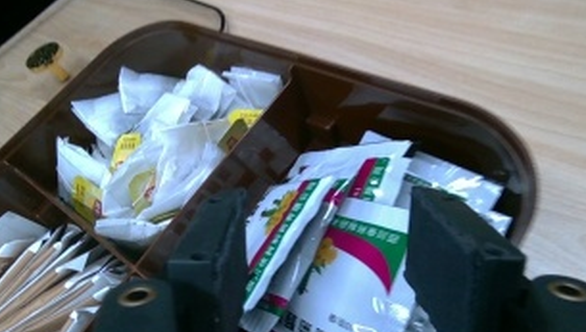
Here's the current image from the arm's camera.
- the sachets at pixel (x=339, y=294) camera range: 156 millimeters
- depth to the point at (x=346, y=58): 290 millimeters
- camera range to the point at (x=139, y=256): 199 millimeters
- camera-to-point at (x=342, y=187) distance: 178 millimeters
- shallower of the point at (x=569, y=125) and the point at (x=91, y=302): the point at (x=91, y=302)
- the point at (x=508, y=164) distance from lens: 158 millimeters
